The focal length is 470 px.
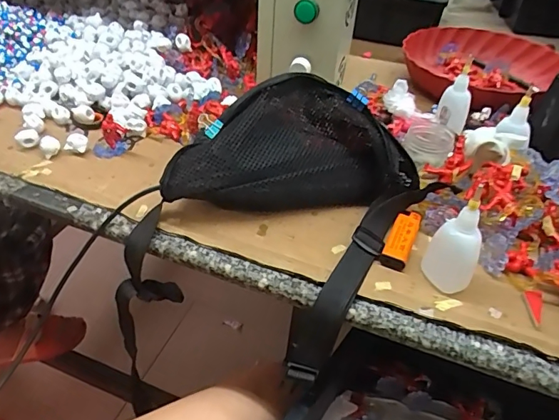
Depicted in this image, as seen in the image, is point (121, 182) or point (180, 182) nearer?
point (180, 182)

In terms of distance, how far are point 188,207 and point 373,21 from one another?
0.593 meters

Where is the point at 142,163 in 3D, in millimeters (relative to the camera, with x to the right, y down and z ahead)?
(-164, -56, 556)

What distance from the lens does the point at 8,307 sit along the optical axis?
879 millimetres

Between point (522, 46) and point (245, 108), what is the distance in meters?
0.606

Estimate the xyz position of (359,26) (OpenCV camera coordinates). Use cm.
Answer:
(15.4, -35.6, 91.5)

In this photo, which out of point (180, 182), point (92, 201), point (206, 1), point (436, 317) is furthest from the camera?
point (206, 1)

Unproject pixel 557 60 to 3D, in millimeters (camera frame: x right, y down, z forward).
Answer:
(447, -240, 769)

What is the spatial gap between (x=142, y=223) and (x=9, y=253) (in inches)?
18.30

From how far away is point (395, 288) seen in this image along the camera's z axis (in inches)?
16.60

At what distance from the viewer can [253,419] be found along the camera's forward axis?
513 millimetres

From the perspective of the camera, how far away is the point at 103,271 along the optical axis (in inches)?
41.36

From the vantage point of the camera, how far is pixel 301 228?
47.4cm

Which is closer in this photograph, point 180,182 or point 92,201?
point 180,182

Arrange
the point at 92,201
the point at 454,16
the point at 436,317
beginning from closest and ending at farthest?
the point at 436,317
the point at 92,201
the point at 454,16

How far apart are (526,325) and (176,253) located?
0.316 meters

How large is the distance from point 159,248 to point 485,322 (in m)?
0.304

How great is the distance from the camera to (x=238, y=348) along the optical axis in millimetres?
1283

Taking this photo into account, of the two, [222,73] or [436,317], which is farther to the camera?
[222,73]

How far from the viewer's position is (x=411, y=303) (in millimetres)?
408

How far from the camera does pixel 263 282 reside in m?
0.431

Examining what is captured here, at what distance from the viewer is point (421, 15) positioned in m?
0.837

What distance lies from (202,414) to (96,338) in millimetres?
676
